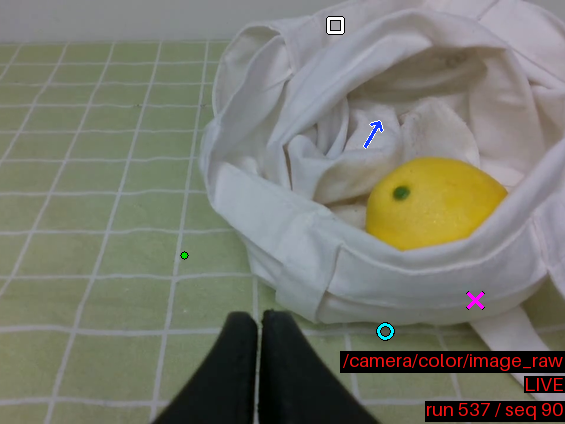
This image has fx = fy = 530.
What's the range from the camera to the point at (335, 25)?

322 millimetres.

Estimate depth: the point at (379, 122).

309 millimetres.

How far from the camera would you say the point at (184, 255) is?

323 millimetres.

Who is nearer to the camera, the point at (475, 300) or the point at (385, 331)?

The point at (475, 300).

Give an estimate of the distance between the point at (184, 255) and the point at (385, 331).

126 millimetres.

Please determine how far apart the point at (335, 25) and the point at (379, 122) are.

66 millimetres.

